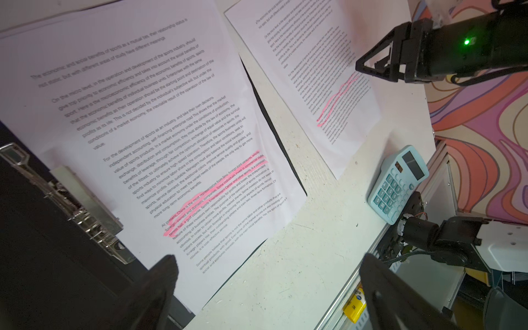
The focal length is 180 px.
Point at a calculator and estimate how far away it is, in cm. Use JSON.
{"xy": [404, 167], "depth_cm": 40.3}
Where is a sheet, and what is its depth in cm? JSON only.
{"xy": [127, 96], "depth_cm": 18.4}
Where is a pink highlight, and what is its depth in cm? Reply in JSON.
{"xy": [351, 80], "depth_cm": 34.0}
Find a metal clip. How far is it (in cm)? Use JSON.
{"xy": [68, 187], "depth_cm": 15.0}
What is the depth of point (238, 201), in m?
0.25
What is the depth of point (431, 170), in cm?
52.8
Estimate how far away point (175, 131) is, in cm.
20.6
